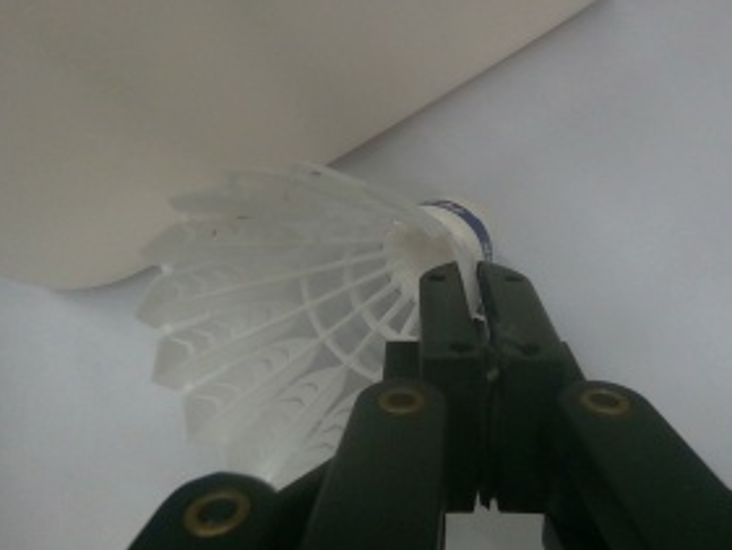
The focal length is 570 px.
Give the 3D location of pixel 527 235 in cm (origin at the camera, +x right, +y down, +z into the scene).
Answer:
(5.1, -1.2, 17.6)

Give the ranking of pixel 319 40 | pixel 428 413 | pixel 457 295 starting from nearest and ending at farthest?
pixel 428 413 → pixel 457 295 → pixel 319 40

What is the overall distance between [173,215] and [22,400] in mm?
70

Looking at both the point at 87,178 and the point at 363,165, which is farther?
the point at 363,165

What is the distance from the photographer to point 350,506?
56 mm

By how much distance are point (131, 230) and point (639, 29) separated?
196 millimetres

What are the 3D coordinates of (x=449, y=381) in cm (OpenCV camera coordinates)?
(1.2, 1.5, 7.9)

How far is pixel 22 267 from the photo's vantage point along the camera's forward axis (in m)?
0.14

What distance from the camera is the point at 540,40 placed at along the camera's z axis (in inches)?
8.20

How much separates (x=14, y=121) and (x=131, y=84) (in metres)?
0.02

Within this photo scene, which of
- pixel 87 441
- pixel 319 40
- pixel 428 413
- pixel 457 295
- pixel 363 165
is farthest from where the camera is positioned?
pixel 363 165

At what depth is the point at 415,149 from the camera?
188 mm

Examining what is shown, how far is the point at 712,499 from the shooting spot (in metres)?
0.05

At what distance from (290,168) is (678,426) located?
131 millimetres

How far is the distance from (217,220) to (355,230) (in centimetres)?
3.7

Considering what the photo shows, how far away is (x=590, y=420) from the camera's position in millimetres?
66

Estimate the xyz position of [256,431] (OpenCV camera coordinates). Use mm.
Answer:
(-27, 39, 144)

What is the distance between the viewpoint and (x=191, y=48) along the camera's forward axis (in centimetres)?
10.6

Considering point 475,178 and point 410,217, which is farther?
point 475,178

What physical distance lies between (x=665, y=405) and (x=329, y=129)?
0.404 ft

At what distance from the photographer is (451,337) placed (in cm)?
8.5

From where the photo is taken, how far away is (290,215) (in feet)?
0.49

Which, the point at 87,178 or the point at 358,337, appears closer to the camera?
the point at 87,178
